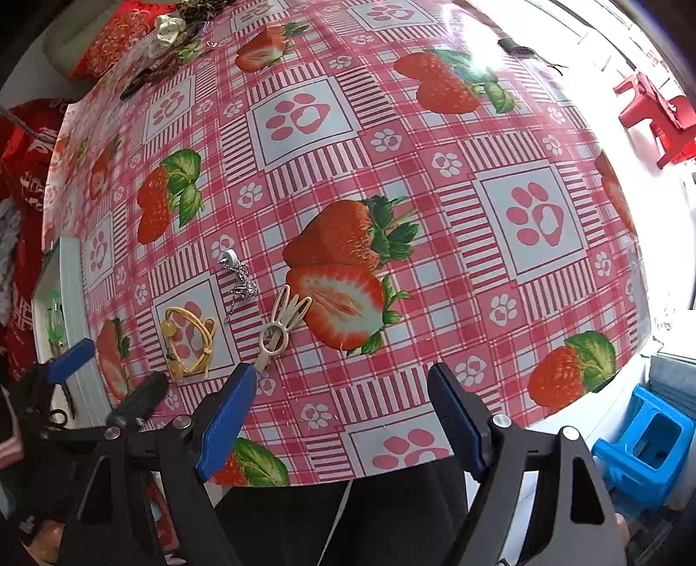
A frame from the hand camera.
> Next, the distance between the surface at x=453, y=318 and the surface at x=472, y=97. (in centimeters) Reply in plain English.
Straight-line distance, the surface at x=453, y=318 to the surface at x=472, y=97: 16.1cm.
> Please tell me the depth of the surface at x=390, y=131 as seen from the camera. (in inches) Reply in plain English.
The distance from the camera to the surface at x=390, y=131 is 5.8in.
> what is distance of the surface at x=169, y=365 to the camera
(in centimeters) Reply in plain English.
From the viewpoint of this photo, the surface at x=169, y=365 is 17.9cm away.
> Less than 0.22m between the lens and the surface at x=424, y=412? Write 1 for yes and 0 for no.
1
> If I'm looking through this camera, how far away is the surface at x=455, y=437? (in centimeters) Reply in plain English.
The surface at x=455, y=437 sits 7.8cm from the camera.
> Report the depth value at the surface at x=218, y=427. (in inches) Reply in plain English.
Looking through the camera, the surface at x=218, y=427 is about 3.0in away.
